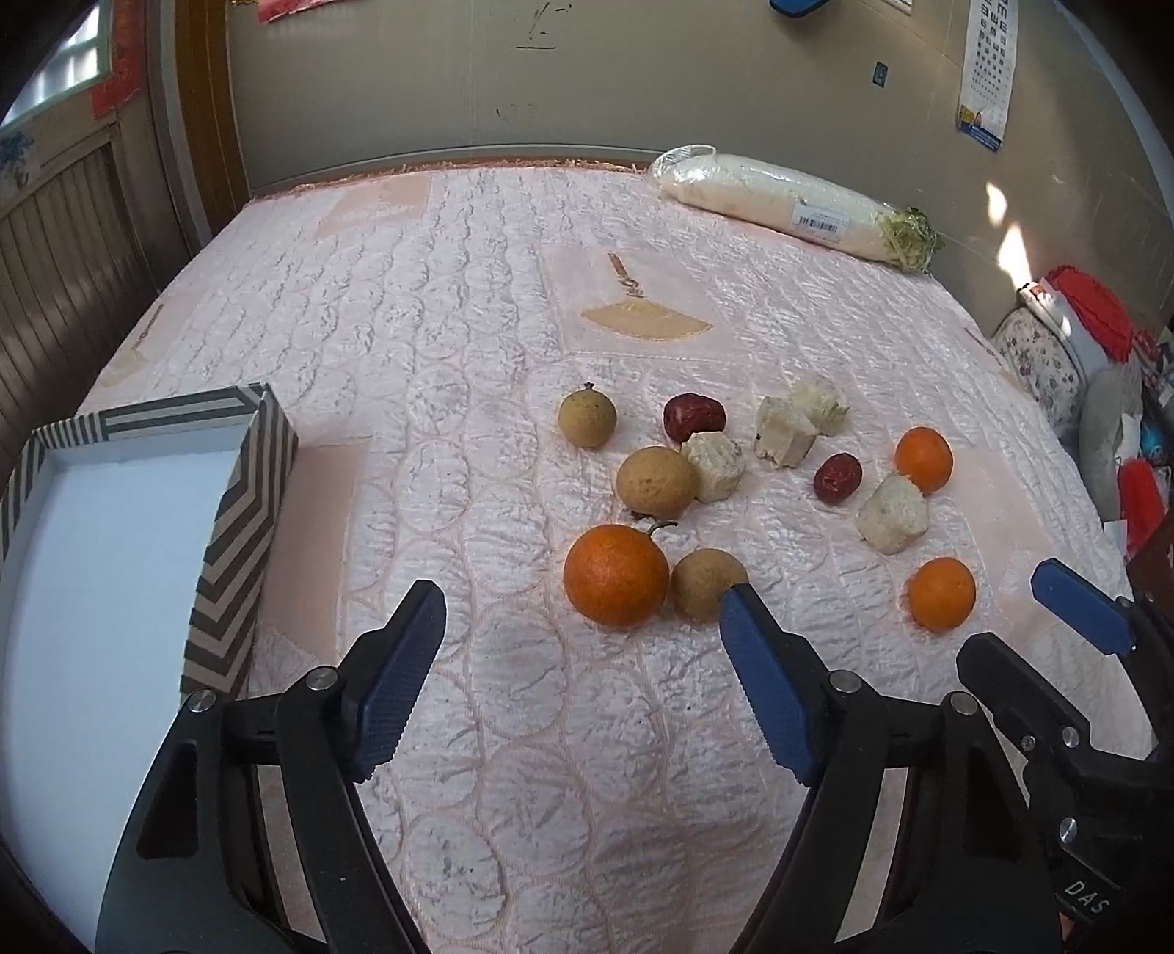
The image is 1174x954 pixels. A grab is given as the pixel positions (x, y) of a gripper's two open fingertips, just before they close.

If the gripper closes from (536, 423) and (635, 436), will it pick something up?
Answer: Yes

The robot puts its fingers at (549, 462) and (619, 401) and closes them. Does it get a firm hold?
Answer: Yes

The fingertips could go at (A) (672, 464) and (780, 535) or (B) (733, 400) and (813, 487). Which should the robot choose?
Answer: B

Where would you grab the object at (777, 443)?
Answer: [[732, 407], [824, 468]]

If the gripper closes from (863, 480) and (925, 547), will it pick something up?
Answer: Yes

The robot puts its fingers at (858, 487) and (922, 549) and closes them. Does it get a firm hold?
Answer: Yes

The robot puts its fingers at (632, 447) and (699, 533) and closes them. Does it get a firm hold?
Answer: Yes

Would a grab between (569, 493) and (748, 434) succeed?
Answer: No

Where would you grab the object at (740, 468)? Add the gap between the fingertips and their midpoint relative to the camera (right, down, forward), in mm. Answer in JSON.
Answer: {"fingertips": [[591, 476], [756, 473]], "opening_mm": 69, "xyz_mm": [39, -2, 174]}

